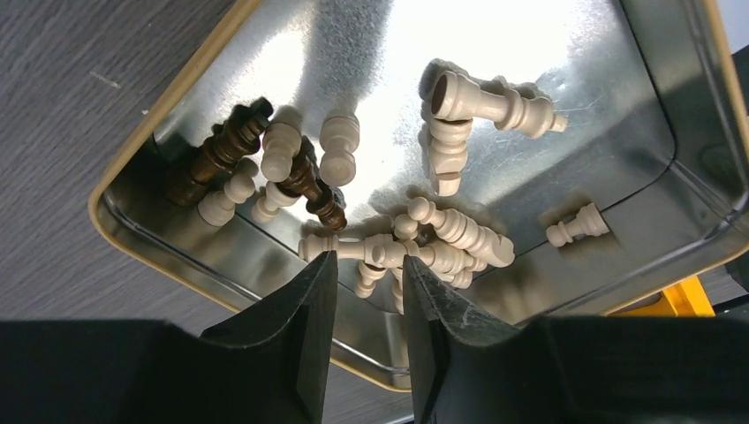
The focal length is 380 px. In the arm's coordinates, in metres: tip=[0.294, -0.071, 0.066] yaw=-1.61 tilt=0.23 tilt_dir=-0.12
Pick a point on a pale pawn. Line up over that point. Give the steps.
Pale pawn: at (588, 224)
Where the gripper would land: (365, 191)
Offset right in the picture ≈ 0.110 m
Offset up in the picture ≈ -0.012 m
Picture right, in the arm's axes = (cos(yaw), sin(yaw)) = (cos(-1.61), sin(-1.61)) = (-0.039, -0.999)
Picture up, in the arm's axes = (-sin(yaw), cos(yaw)) = (0.999, -0.039)
Move = offset right * picture right + offset up * picture up = 0.110 * (-0.039, -0.999) + (-0.012) * (0.999, -0.039) = (-0.016, -0.109) m
Target = tip + move = (0.294, -0.071) + (-0.016, -0.109) = (0.278, -0.180) m
Distance to move = sqrt((-0.016)^2 + (-0.109)^2) = 0.110 m
Lined up already (within 0.02 m)? 0.110 >= 0.02, so no
